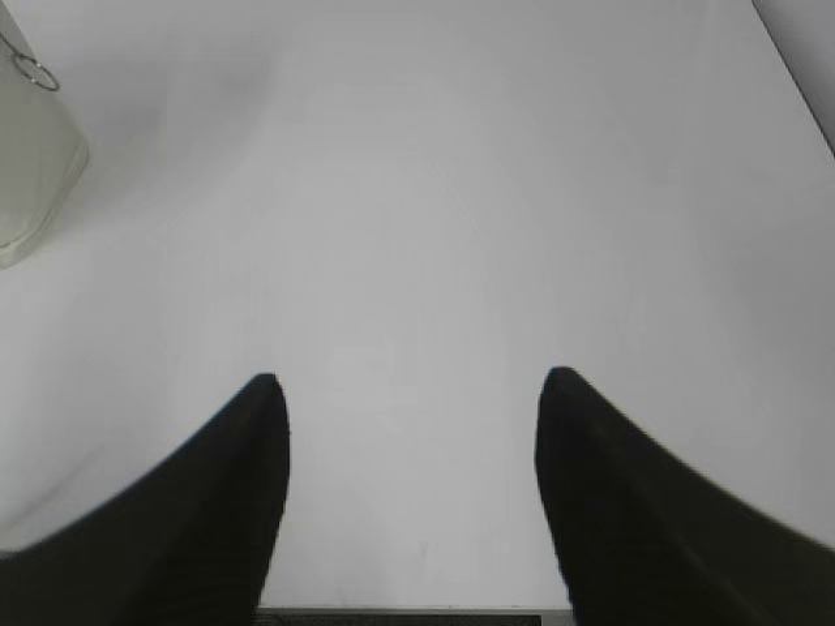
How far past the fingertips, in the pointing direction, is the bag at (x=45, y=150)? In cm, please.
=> 30.6 cm
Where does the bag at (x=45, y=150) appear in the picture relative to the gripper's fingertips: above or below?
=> above
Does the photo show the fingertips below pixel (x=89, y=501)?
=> no
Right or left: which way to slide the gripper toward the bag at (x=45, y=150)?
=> left
